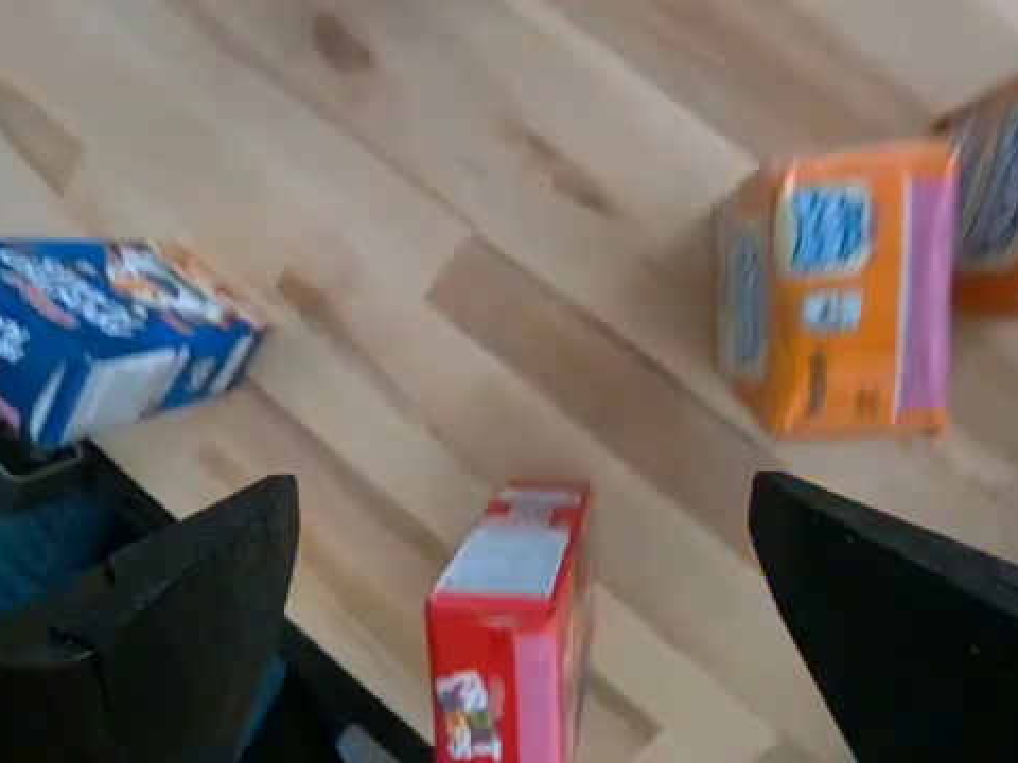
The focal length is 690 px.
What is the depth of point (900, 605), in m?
0.07
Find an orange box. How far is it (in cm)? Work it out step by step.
Location: (832, 229)
Edge pixels: (835, 153), (835, 433)
Span in the image = 433 - 153 = 280 px
True span ≈ 6.9 cm
Depth = focal length * true span / span in the image = 690 * 6.9 / 280 = 17.0 cm
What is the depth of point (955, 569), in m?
0.07
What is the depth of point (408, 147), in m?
0.31
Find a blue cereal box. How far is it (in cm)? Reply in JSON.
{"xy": [94, 331], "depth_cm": 24.7}
